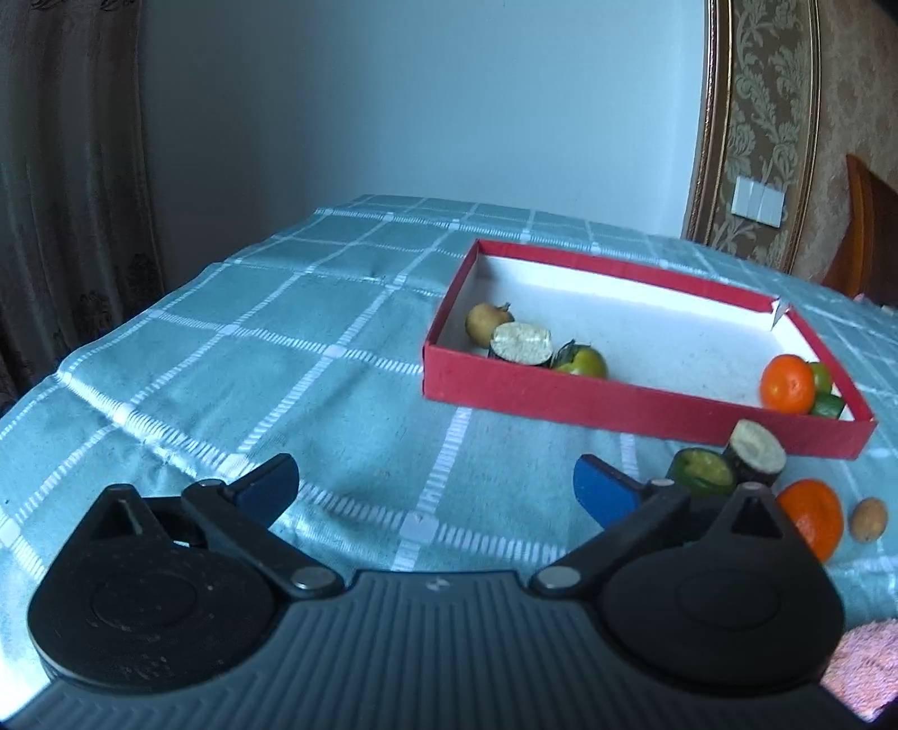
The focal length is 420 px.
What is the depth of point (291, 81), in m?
0.688
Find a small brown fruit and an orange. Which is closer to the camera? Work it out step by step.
Small brown fruit: pixel (478, 333), depth ≈ 25.9 cm
Orange: pixel (787, 381), depth ≈ 19.7 cm
Compare the depths: 19.7 < 25.9
Closer to the camera: orange
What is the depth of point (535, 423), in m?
0.214
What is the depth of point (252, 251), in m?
0.422
